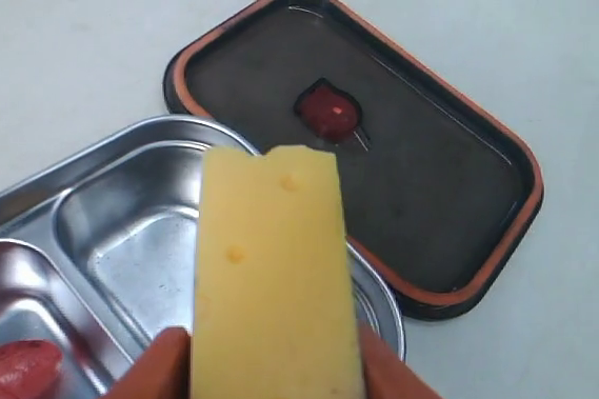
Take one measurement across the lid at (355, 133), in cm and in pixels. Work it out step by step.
Actual size ≈ 22.1 cm
Edge pixels: (226, 21), (504, 262)
Apparent size = √((504 − 226)² + (262 − 21)²) = 368 px
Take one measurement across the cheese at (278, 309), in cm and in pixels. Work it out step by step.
Actual size ≈ 3.0 cm
Edge pixels: (195, 314), (353, 306)
Apparent size = √((353 − 195)² + (314 − 306)²) = 158 px
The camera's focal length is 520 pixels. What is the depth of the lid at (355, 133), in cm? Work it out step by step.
Depth = focal length × actual size ÷ apparent size = 520 × 22.1 ÷ 368 = 31.2 cm
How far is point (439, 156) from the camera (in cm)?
31.8
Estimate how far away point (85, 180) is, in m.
0.21
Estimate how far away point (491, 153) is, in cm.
32.8
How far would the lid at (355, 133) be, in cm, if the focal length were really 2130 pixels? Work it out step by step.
Depth = focal length × actual size ÷ apparent size = 2130 × 22.1 ÷ 368 = 127.9 cm
